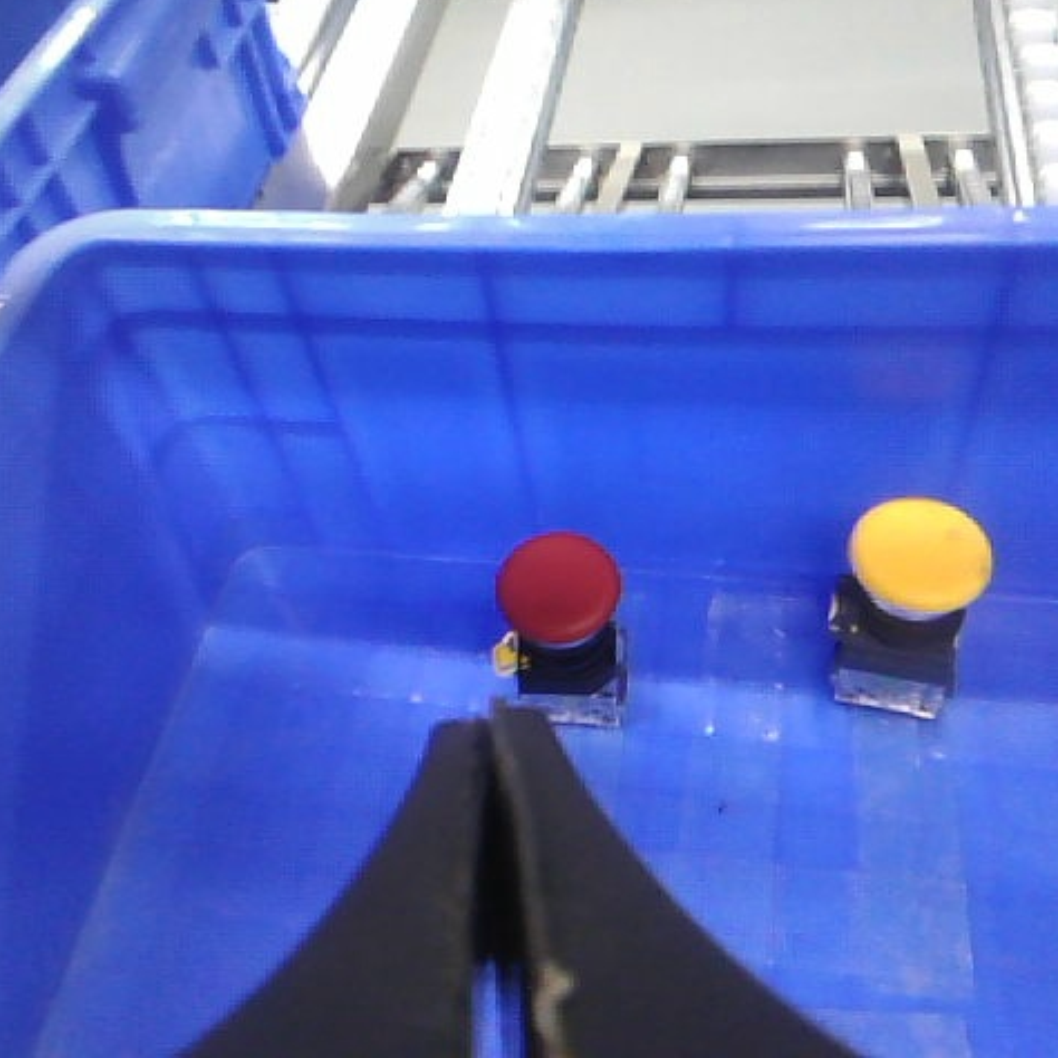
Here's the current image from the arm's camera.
What depth would a depth sensor at the camera report for the yellow cap at pixel <920, 556>?

0.306 m

Can I get the width of the red button at pixel <559, 583>?

0.036 m

I'd like the distance from the camera to the red button at pixel <559, 583>.

0.322 m

